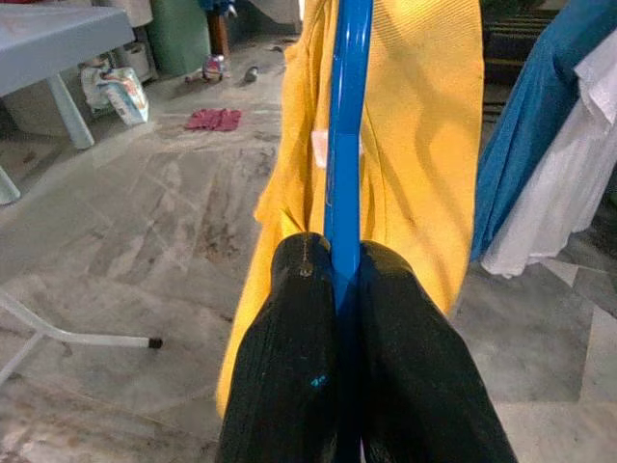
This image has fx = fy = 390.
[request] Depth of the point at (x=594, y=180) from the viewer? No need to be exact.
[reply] Somewhere near 917 millimeters.
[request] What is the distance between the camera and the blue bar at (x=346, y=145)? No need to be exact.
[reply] It's roughly 94 millimeters from the lens.
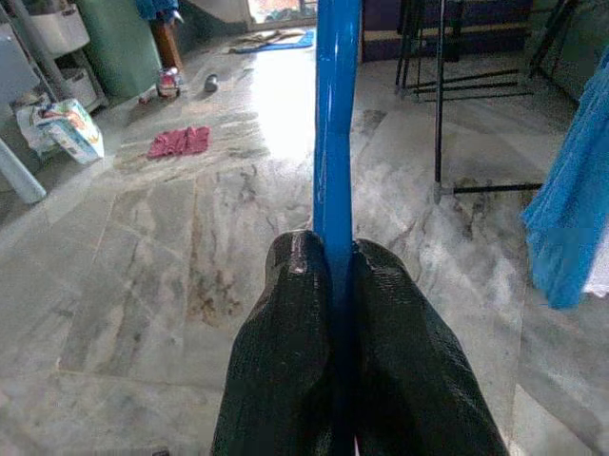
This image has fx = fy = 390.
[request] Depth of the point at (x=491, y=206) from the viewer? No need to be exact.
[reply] Somewhere near 1136 millimeters.
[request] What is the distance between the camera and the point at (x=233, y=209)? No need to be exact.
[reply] It's roughly 1248 millimeters from the lens.
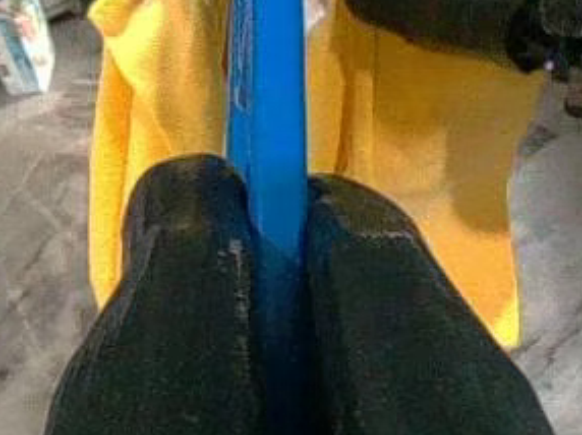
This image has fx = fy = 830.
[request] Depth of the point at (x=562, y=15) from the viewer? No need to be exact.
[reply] Somewhere near 205 millimeters.
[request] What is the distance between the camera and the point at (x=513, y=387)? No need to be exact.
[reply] It's roughly 67 millimeters from the lens.
